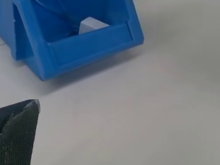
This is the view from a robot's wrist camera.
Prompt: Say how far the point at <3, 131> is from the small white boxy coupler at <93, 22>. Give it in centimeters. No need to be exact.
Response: roughly 25 cm

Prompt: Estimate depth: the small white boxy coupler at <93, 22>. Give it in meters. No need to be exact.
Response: roughly 0.31 m

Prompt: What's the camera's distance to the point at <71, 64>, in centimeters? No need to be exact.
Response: roughly 26 cm

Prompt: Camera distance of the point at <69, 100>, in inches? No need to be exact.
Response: roughly 10 in

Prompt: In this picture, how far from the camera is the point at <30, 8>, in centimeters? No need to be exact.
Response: roughly 24 cm

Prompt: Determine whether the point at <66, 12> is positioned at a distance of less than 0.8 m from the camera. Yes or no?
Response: yes

